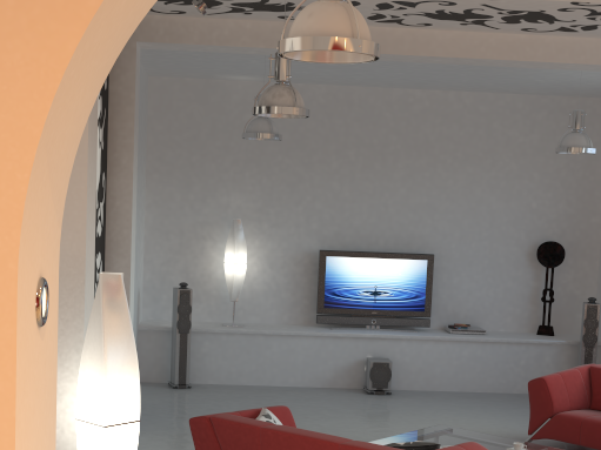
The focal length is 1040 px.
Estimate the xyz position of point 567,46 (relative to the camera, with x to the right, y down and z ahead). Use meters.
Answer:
(2.07, -1.38, 8.27)

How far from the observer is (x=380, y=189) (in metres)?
12.5

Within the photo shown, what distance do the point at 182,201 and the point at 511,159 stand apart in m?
3.95

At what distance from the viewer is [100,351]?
4938 millimetres

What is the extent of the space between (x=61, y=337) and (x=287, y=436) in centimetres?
173

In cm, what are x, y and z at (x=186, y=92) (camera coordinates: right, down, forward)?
(-133, -154, 1232)

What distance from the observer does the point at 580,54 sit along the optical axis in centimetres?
828

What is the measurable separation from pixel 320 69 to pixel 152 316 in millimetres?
3601

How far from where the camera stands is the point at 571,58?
8.27 m

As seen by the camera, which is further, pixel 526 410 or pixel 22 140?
pixel 526 410

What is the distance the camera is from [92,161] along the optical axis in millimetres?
5439

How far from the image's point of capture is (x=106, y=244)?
8040 millimetres

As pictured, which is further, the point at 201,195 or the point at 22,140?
the point at 201,195

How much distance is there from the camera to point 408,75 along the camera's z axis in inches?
442

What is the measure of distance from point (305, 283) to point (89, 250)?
282 inches

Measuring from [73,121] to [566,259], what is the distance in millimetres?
11176

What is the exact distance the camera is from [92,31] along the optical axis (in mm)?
1949

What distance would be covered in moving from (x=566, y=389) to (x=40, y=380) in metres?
7.81

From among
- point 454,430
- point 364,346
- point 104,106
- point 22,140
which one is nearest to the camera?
point 22,140

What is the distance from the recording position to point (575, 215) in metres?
12.7

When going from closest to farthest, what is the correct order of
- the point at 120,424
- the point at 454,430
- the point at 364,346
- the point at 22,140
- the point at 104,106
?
the point at 22,140, the point at 120,424, the point at 104,106, the point at 454,430, the point at 364,346

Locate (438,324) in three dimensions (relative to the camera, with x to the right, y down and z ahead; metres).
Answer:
(1.67, 1.21, 12.63)
